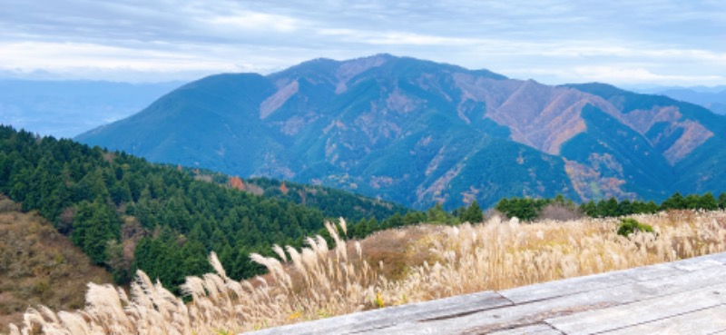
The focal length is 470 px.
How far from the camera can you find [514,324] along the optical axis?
309 centimetres

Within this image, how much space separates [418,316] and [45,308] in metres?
4.04

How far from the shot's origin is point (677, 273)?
4055 millimetres

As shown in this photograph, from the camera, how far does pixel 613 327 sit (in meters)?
3.02

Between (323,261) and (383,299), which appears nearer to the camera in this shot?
(383,299)

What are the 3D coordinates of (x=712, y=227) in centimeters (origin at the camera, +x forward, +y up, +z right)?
(862, -110, 644)

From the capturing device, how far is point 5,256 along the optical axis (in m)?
71.3

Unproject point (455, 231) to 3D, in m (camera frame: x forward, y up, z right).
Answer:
(6.40, -0.87, 1.26)

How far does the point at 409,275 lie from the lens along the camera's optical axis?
6.35 m

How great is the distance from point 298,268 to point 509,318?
10.4 ft

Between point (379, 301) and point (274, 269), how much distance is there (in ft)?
5.48

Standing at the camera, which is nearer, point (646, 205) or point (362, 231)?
point (646, 205)

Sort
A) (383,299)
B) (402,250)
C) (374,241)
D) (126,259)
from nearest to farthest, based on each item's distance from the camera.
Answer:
(383,299) < (402,250) < (374,241) < (126,259)

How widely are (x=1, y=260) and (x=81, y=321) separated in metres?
84.1

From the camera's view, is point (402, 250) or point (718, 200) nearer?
point (402, 250)

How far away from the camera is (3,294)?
63.2 meters

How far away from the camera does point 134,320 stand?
196 inches

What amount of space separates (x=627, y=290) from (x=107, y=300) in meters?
5.04

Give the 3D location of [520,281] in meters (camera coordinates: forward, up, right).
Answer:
(5.21, -1.27, 1.75)

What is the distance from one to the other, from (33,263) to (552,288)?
8879 centimetres

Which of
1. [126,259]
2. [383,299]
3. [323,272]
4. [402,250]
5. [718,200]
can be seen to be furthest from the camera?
[126,259]

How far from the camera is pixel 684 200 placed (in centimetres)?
4984

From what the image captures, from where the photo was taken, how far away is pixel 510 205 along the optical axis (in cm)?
7069
